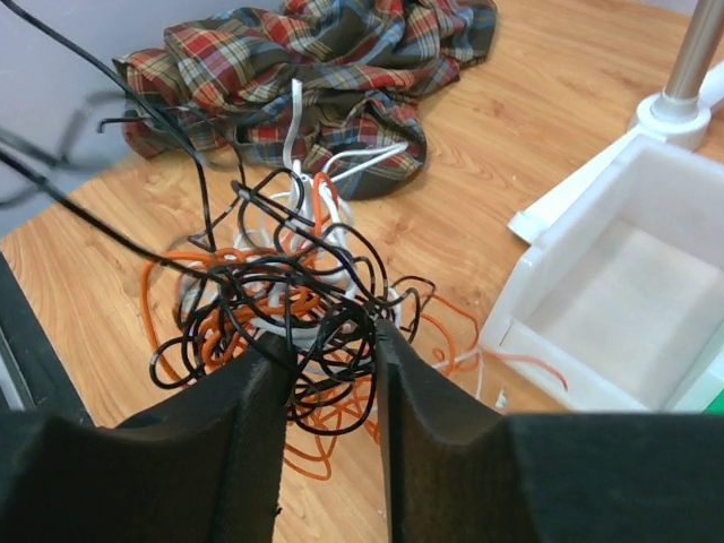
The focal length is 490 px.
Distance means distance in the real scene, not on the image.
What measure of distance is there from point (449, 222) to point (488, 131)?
0.392 feet

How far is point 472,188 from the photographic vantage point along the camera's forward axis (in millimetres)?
441

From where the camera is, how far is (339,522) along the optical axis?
0.303m

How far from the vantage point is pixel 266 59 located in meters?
0.480

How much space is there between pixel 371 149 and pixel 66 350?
32.2 cm

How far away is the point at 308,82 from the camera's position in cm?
45.4

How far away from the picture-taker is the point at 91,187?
0.532 m

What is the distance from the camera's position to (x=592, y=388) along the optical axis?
28.5 cm

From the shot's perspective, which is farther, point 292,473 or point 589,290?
point 589,290

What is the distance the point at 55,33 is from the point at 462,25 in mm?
416

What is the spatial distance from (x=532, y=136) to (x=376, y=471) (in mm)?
336

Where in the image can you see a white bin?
(638,306)

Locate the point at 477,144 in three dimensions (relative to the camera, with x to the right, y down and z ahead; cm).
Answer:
(11.2, -12.3, 47.1)

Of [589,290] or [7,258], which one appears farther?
[7,258]

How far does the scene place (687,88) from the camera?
0.388 meters

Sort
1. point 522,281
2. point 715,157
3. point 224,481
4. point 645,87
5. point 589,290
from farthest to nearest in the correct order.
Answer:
point 645,87, point 715,157, point 589,290, point 522,281, point 224,481

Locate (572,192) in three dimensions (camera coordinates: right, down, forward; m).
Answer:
(0.169, -0.063, 0.391)

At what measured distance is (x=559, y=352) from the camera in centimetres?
29.6
